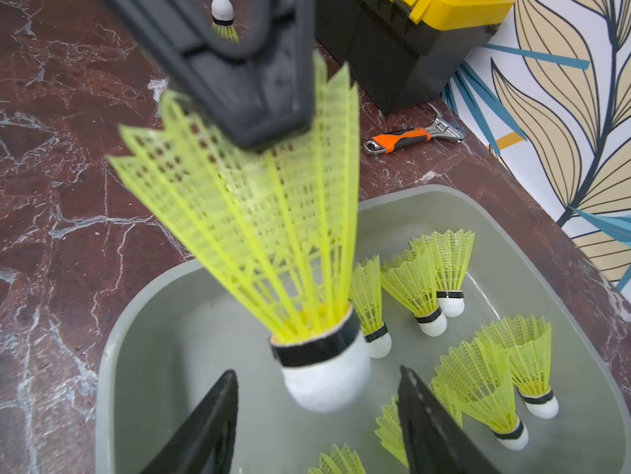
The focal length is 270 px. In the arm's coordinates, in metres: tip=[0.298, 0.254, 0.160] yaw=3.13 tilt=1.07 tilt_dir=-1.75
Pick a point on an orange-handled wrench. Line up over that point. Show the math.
Orange-handled wrench: at (407, 139)
Spot straight below the gripper: (319, 383)
Offset right in the picture ~ 0.169 m
Offset up in the picture ~ 0.311 m
Picture right, in the arm's axes = (cos(yaw), sin(yaw)) = (cos(3.13), sin(3.13)) = (-1.000, 0.012)
Picture up, in the arm's axes = (-sin(yaw), cos(yaw)) = (-0.012, -1.000)
Move = offset right * picture right + offset up * picture up = 0.169 * (-1.000, 0.012) + 0.311 * (-0.012, -1.000) = (-0.173, -0.309) m
New position = tip + move = (0.298, 0.254) + (-0.173, -0.309) = (0.125, -0.055) m
Length of the move = sqrt((-0.173)**2 + (-0.309)**2) = 0.354 m
Lined up already (within 0.02 m)? 0.354 >= 0.02, so no
